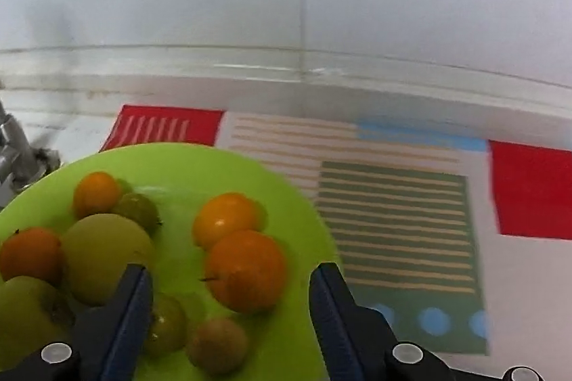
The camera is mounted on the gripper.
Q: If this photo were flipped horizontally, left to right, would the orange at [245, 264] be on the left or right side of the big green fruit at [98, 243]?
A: Left.
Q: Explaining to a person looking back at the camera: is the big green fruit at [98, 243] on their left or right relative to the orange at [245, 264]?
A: Right.
